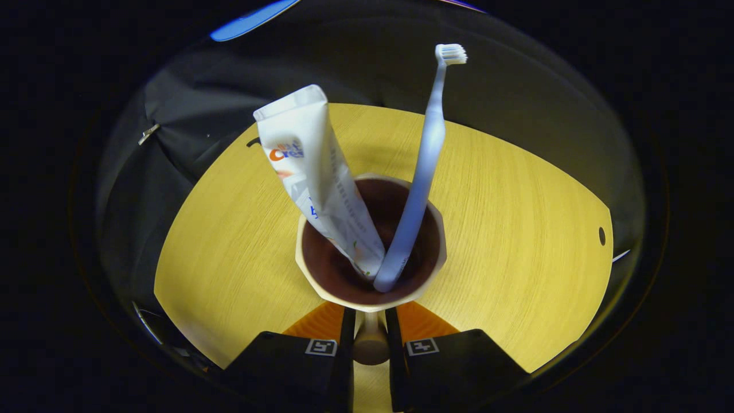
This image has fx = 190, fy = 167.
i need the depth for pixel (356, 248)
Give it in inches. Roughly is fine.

Roughly 3 inches.

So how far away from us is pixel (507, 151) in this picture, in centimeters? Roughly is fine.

Depth: 27 centimeters.

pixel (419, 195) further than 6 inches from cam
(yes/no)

no

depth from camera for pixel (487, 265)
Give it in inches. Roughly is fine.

Approximately 7 inches.

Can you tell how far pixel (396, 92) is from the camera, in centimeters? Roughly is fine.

The depth is 29 centimeters.

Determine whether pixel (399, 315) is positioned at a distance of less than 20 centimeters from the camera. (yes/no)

yes

